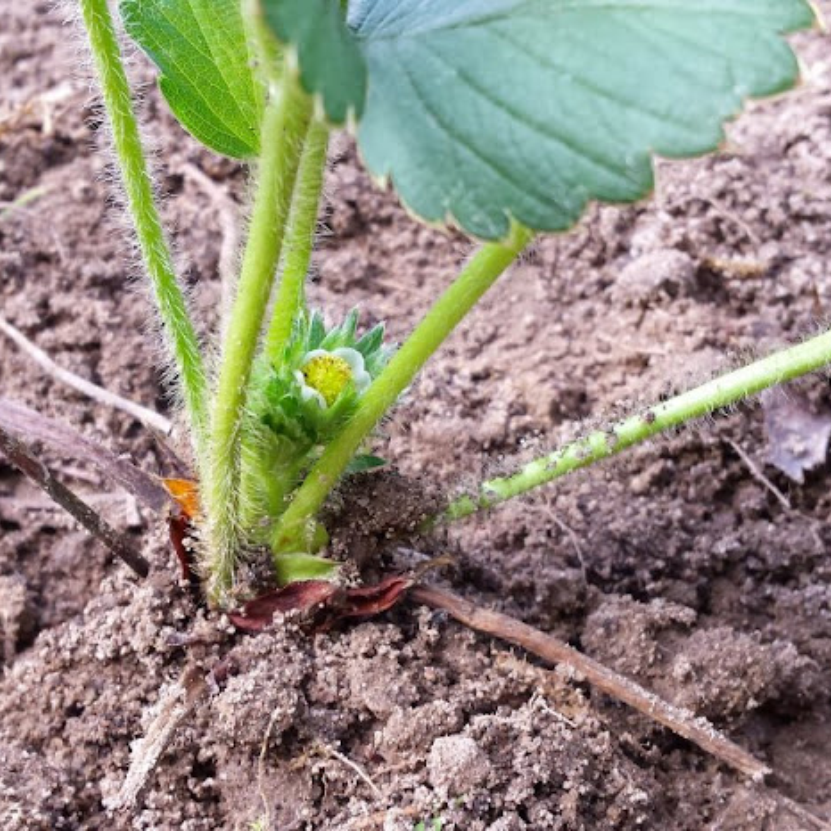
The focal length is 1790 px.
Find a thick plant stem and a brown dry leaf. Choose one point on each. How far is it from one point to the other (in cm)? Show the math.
Thick plant stem: pixel (250, 325), depth ≈ 16.3 cm
Brown dry leaf: pixel (321, 601), depth ≈ 18.2 cm
Difference in the image plane ≈ 2.8 cm
Depth difference = 18.2 − 16.3 = 1.9 cm
Straight-line distance = √(difference in the image plane² + depth difference²) = √(2.8² + 1.9²) = 3.4 cm
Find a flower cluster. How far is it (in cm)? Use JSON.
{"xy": [302, 409], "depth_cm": 17.5}
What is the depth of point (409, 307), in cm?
23.5
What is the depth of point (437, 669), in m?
0.181
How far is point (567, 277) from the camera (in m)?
0.236
